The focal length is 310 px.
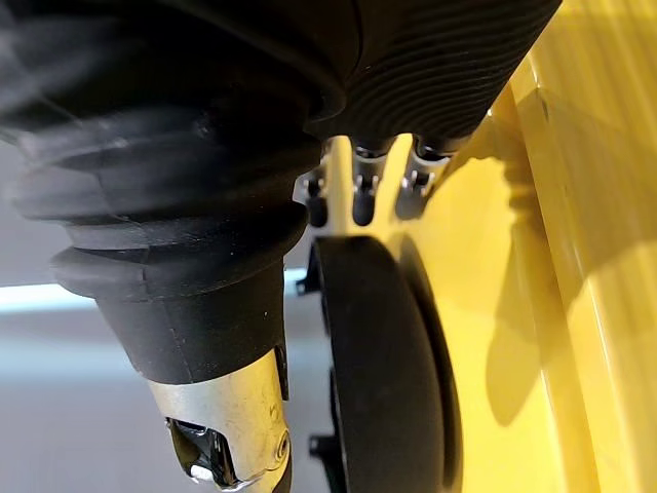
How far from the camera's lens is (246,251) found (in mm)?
61

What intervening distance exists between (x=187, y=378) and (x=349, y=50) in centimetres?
7.9

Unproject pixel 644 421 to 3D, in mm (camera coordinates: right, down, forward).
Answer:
(113, 56, 105)

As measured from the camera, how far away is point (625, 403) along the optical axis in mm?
107

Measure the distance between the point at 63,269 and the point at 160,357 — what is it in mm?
27

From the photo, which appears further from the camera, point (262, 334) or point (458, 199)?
point (458, 199)

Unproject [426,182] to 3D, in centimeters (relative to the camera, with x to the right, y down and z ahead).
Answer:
(4.8, -3.6, 14.1)

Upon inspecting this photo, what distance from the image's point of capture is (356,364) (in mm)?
162

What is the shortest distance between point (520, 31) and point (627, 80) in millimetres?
90

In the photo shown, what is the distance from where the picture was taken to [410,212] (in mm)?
192

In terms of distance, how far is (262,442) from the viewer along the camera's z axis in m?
0.09

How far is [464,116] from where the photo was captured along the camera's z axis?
9.5 centimetres

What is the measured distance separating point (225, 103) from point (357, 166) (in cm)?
10.6

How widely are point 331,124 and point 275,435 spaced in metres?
0.09

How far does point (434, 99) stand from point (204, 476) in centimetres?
12.1

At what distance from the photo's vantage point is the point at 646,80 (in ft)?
0.38

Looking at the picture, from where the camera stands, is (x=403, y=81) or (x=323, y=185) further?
(x=323, y=185)

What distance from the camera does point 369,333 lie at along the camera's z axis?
0.554 ft

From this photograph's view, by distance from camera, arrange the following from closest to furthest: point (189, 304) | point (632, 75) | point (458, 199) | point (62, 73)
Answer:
1. point (62, 73)
2. point (189, 304)
3. point (632, 75)
4. point (458, 199)

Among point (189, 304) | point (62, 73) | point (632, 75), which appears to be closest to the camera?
point (62, 73)

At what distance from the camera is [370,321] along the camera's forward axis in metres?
0.17

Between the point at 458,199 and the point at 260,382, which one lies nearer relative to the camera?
the point at 260,382

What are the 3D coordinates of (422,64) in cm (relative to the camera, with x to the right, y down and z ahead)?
(2.4, -4.7, 7.4)
